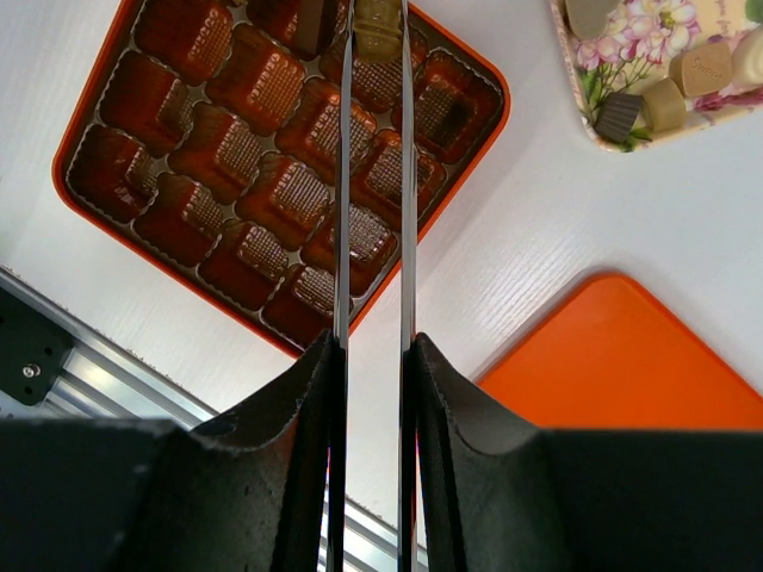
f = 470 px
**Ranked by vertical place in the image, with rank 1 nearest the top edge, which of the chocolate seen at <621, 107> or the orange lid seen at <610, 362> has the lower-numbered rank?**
the chocolate

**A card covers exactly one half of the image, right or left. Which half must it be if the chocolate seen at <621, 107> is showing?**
left

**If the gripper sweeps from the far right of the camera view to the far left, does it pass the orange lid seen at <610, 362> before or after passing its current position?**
before

